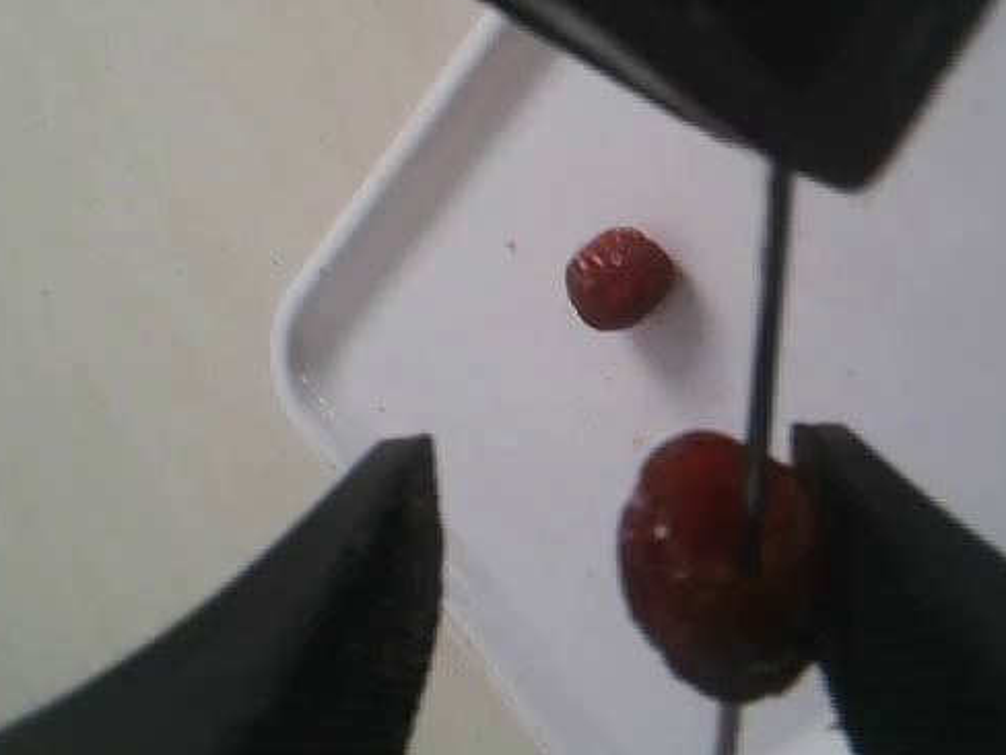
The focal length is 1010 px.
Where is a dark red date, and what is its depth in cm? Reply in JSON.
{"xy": [621, 275], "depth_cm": 23.5}
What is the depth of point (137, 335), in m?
0.332
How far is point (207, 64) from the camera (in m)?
0.307
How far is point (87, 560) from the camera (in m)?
0.353
